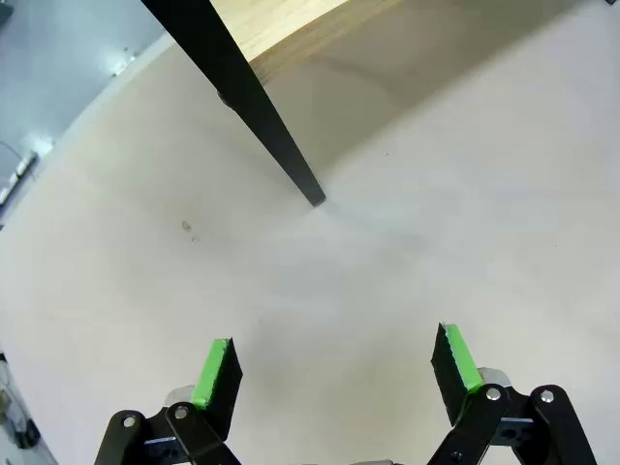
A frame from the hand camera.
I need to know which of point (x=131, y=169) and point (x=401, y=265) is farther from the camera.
point (x=131, y=169)
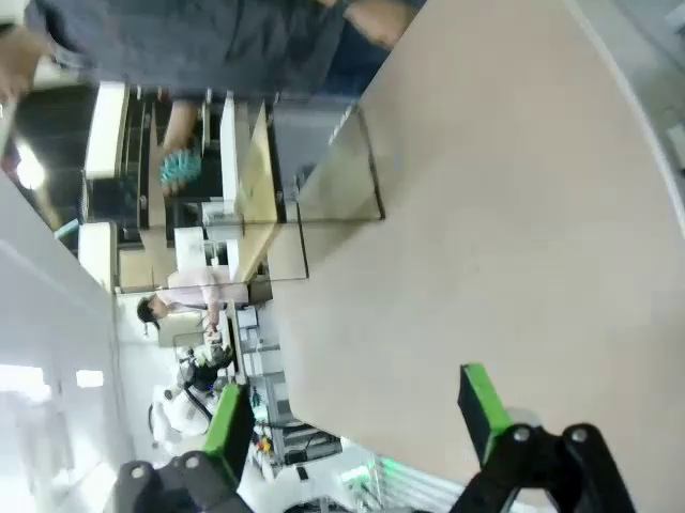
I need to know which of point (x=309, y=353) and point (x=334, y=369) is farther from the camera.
point (x=309, y=353)
